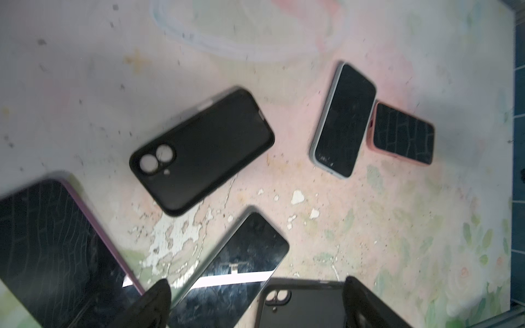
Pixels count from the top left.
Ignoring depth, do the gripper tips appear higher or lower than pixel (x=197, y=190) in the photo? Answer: lower
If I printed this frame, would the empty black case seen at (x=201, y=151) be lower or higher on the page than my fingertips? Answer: higher
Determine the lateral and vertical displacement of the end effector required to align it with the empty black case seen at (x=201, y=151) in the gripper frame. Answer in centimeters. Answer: 6 cm to the left, then 2 cm up
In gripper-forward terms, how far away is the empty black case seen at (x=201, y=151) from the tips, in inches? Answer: ~5 in
